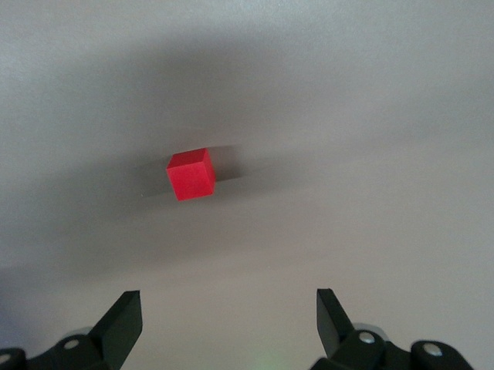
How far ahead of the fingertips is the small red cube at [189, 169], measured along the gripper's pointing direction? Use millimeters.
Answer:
110
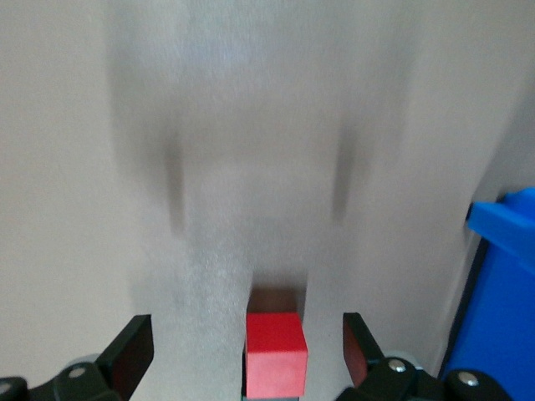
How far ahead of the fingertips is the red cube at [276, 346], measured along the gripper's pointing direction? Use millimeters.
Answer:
17
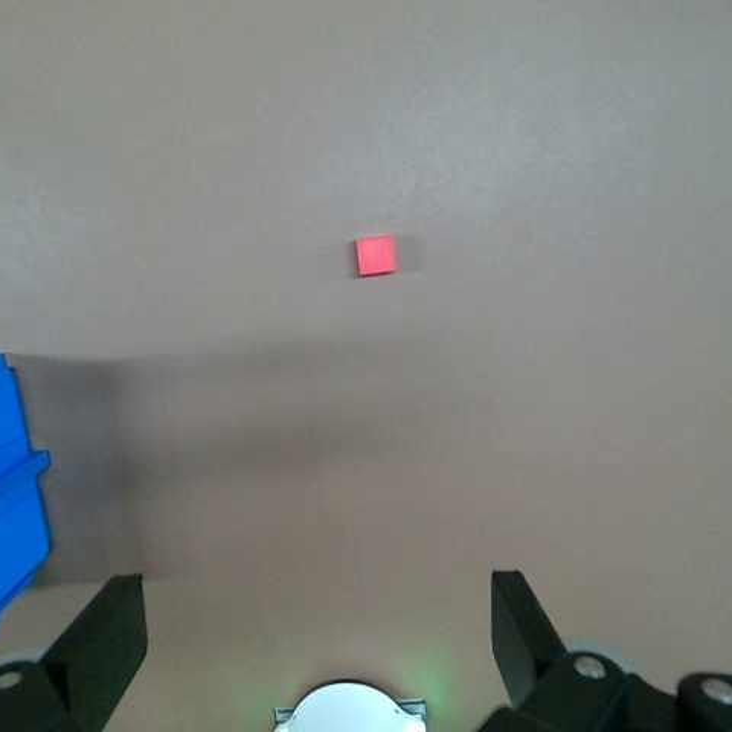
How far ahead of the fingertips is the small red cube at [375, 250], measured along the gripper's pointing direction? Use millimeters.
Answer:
423
